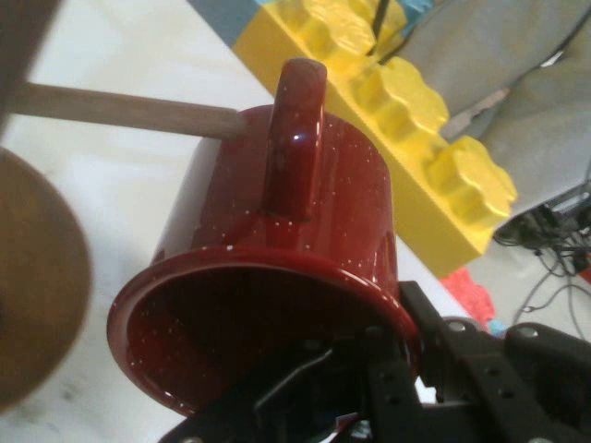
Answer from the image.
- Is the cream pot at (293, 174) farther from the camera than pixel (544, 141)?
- I'd need a view that shows the cream pot, and this one doesn't.
- At which pixel can you see a mug, and how far away, in inches?
- (277, 239), 5.4 inches
- Guess how far pixel (48, 21) is from the lens.
- 5.1 inches
- depth of pixel (327, 208)
- 6.0 inches
